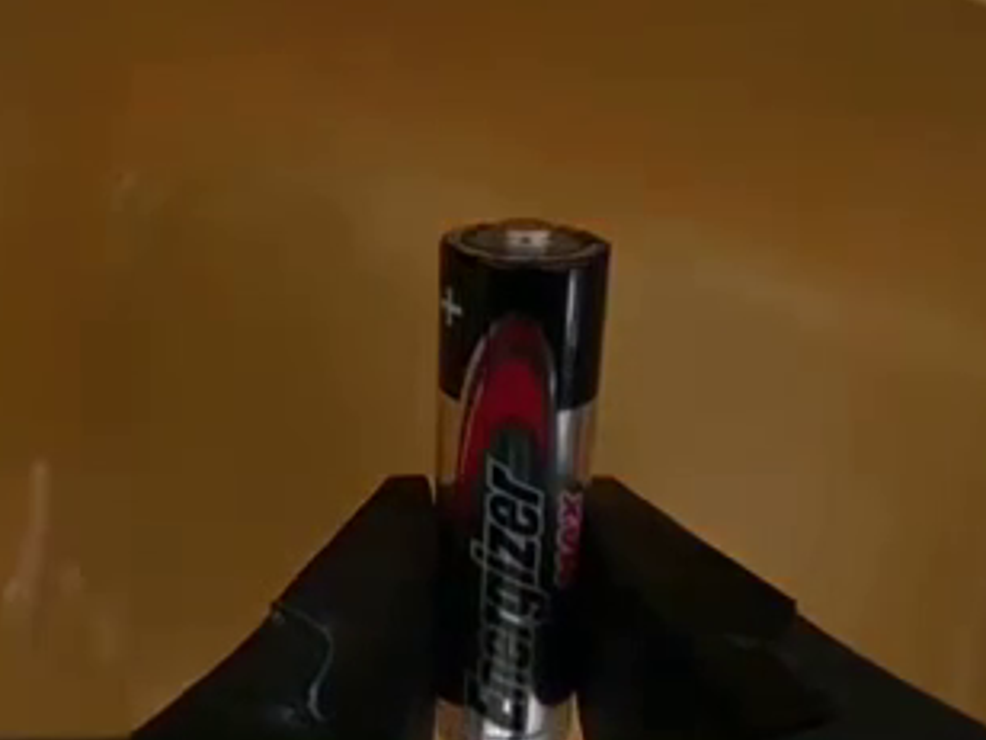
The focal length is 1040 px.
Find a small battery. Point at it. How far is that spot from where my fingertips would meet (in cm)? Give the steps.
Where the fingertips would meet: pixel (497, 514), depth ≈ 10.9 cm
Small battery: pixel (520, 267), depth ≈ 8.3 cm
Forward = object depth − fingertip depth = 8.3 − 10.9 = -2.6 cm
Right of the fingertips ≈ -0.1 cm
Down from the fingertips ≈ -2.4 cm
Total distance = √(forward² + right² + down²) = √((-2.6)² + (-0.1)² + (-2.4)²) = 3.5 cm
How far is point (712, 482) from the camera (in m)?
0.132
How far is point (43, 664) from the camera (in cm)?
12.1
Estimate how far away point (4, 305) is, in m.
0.110
